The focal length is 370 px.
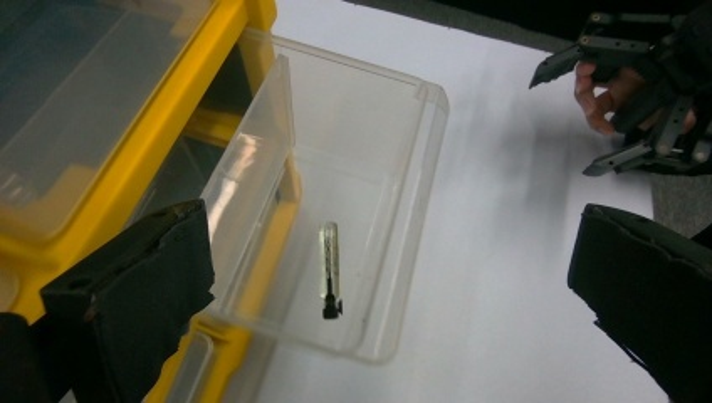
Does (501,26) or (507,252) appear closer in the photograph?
(507,252)

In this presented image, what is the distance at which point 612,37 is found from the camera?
28.7cm

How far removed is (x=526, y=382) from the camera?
0.290 m

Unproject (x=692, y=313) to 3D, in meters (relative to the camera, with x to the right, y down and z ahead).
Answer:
(0.057, 0.019, 0.062)

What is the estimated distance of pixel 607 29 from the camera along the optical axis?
287 millimetres

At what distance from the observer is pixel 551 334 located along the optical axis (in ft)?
1.011

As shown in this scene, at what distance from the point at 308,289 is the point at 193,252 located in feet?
0.786

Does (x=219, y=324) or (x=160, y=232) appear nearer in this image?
(x=160, y=232)

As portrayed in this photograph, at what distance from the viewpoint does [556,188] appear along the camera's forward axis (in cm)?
37.3

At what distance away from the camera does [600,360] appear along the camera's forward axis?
301mm

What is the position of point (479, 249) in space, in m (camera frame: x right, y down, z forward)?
(0.114, 0.044, 0.338)

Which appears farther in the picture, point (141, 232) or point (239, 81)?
point (239, 81)

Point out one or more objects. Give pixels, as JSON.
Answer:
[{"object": "black cap", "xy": [331, 308]}]

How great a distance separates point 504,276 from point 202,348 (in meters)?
0.253

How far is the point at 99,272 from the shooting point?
0.059m

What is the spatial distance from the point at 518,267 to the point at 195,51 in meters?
0.310

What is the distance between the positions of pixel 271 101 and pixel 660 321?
153 mm

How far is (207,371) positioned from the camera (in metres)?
0.249
